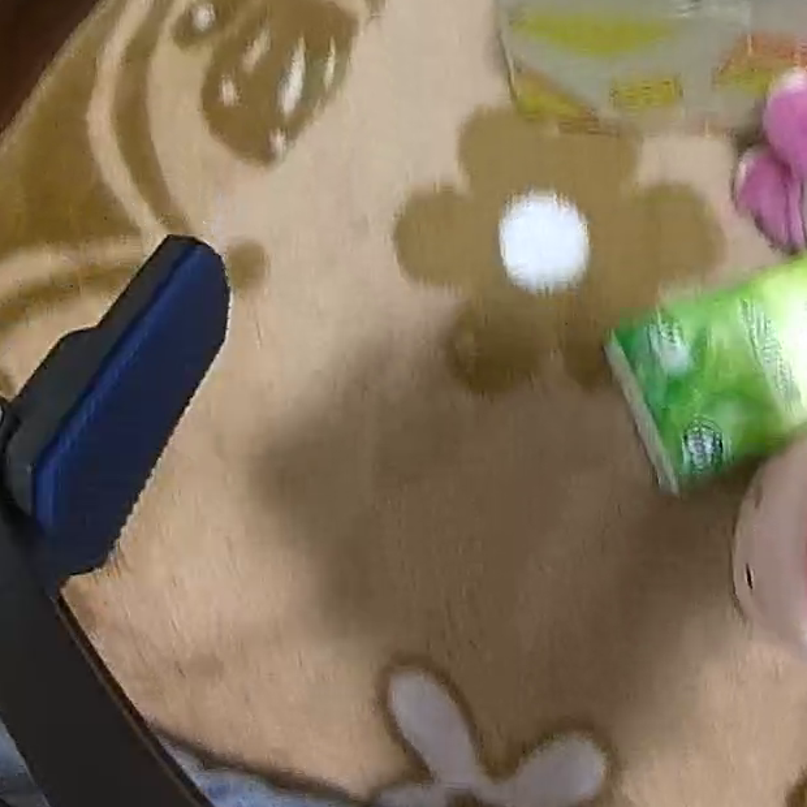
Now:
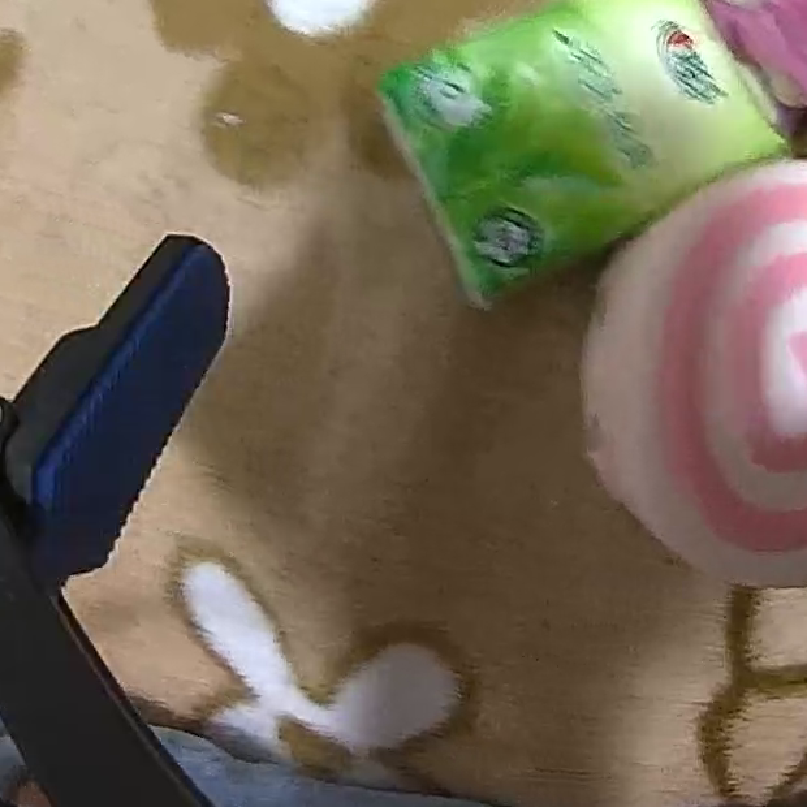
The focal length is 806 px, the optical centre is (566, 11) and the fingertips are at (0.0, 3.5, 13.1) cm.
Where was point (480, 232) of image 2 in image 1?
[682, 441]
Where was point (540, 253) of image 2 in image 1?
[721, 456]
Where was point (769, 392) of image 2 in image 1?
out of view
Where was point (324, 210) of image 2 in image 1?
[541, 413]
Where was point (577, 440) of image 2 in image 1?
[727, 585]
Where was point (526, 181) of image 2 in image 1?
[715, 407]
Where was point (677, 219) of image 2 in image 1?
out of view
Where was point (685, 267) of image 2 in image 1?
out of view
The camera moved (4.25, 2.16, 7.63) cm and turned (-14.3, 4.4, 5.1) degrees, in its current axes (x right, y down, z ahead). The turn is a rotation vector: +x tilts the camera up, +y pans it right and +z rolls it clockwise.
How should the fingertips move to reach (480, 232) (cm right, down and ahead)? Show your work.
Same point in image 1: (682, 441)
Lens distortion: too large to triangulate
Depth by eye ~ 15.6 cm
Right of the camera = (x - centre x) * depth / focal length = (480 - 566) * 15.6 / 806 = -1.7 cm
Down from the camera = (y - centre y) * depth / focal length = (232 - 11) * 15.6 / 806 = 4.3 cm
Offset = (right, down, depth) - fingertips = (-1.7, 4.3, 15.6) - (0.0, 3.5, 13.1) = (-1.7, 0.8, 2.5) cm
Would closing now pinch that exact spot? no
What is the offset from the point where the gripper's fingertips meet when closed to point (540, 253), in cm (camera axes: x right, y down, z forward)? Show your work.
Same point in image 1: (721, 456)
Lens distortion: too large to triangulate
Depth by eye ~ 15.6 cm
Right of the camera = (x - centre x) * depth / focal length = (540 - 566) * 15.6 / 806 = -0.5 cm
Down from the camera = (y - centre y) * depth / focal length = (253 - 11) * 15.6 / 806 = 4.7 cm
Offset = (right, down, depth) - fingertips = (-0.5, 4.7, 15.6) - (0.0, 3.5, 13.1) = (-0.5, 1.2, 2.5) cm
Would closing now pinch that exact spot? no
